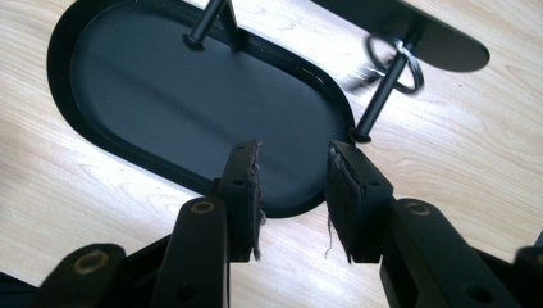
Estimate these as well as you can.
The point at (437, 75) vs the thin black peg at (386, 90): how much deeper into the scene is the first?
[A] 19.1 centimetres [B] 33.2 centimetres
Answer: A
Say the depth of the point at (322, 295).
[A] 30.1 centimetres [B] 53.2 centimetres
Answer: A
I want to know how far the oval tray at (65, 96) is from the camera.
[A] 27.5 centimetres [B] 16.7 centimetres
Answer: A
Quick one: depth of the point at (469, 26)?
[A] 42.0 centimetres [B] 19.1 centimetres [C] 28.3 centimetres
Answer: C
